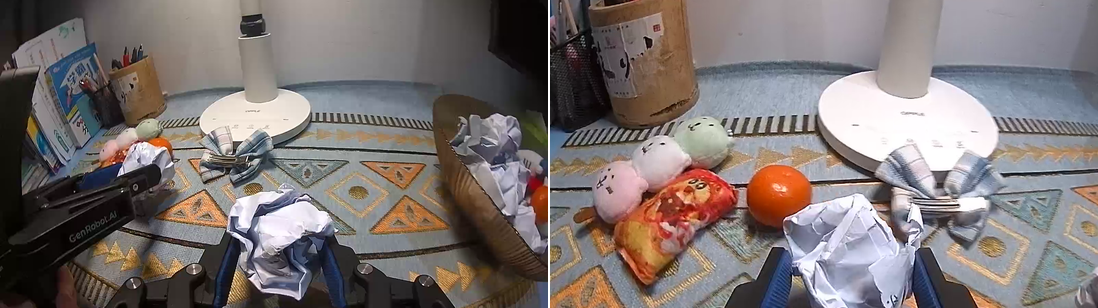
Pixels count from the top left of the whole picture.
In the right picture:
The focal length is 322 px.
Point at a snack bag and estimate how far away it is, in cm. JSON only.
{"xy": [675, 224], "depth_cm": 15.9}
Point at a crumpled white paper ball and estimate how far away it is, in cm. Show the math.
Location: (853, 269)
Edges: (802, 279), (916, 250)
Size in the image = √((916 − 802)² + (279 − 250)²) = 118 px
Real size ≈ 4.2 cm
Depth = focal length × real size ÷ size in the image = 322 × 4.2 ÷ 118 = 11.5 cm
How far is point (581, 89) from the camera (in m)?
0.24
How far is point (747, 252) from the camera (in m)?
0.17
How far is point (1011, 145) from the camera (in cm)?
27.0
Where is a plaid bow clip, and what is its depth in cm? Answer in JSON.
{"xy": [939, 193], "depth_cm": 20.4}
